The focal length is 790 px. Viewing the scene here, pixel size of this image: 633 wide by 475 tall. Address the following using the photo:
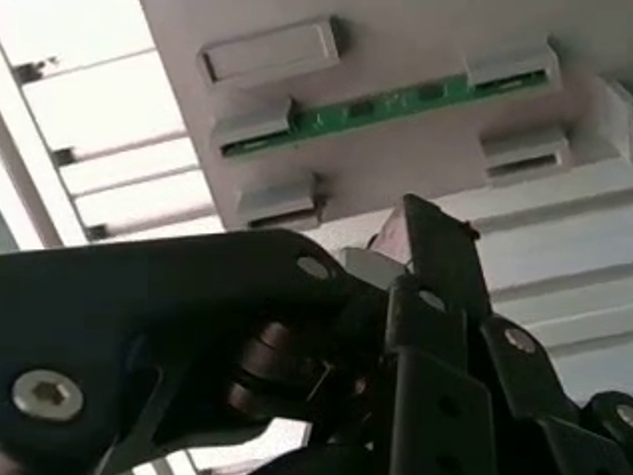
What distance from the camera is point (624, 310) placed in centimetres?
38.8

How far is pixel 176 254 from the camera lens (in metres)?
0.11

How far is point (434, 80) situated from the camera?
1.101 ft

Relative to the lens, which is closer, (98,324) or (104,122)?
(98,324)

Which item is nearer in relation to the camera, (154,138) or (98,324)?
(98,324)

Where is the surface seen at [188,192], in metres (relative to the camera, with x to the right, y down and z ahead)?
(-0.059, -0.021, 0.378)

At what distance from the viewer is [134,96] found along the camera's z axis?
1.178ft

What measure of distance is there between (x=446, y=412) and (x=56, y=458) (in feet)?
0.15

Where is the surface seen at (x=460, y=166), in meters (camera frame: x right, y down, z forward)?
(0.064, -0.031, 0.353)

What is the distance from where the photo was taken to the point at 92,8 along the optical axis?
344 mm

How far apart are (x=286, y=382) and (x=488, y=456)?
3.4 centimetres

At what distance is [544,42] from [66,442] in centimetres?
29.1

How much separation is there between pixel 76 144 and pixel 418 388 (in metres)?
0.31

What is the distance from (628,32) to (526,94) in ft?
0.17

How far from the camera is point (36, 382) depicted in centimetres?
7.8

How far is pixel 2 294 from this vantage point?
3.41 inches

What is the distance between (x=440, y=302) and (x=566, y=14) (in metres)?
0.23

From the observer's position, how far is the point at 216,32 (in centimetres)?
33.4

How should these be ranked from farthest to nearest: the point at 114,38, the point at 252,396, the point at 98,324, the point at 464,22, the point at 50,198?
1. the point at 50,198
2. the point at 114,38
3. the point at 464,22
4. the point at 252,396
5. the point at 98,324

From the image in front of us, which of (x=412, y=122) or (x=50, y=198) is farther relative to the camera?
(x=50, y=198)

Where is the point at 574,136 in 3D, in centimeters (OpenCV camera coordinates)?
(11.3, -4.4, 34.3)

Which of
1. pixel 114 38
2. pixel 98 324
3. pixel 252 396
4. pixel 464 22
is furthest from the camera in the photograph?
pixel 114 38

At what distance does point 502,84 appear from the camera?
0.32m
